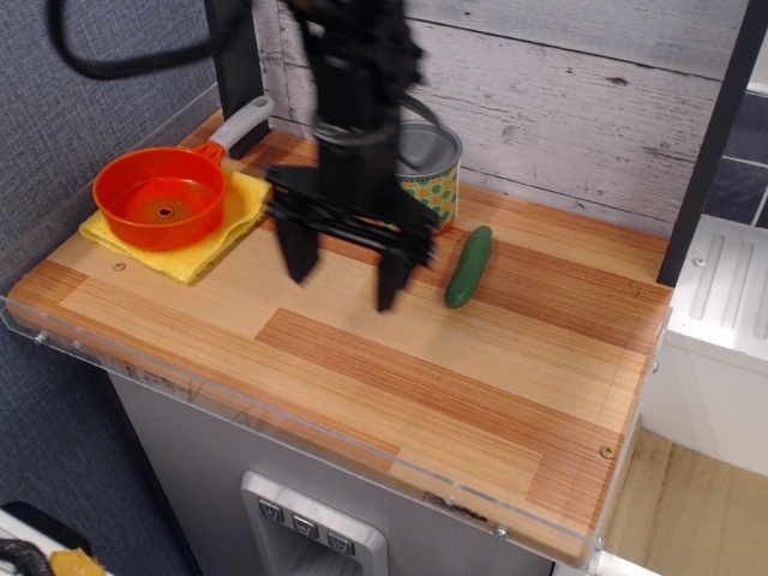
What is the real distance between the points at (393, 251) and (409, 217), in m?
0.020
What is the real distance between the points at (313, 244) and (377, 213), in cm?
6.9
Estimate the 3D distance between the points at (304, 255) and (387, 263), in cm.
6.0
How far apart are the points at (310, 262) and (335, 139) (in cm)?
11.0
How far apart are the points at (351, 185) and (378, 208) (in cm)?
2.0
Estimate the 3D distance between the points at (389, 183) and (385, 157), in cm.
1.9
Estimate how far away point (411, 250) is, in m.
0.380
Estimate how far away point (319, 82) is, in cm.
33.3
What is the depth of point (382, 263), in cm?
38.6
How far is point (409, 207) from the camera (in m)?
0.377
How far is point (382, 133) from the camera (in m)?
0.343
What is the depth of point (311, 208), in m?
0.402
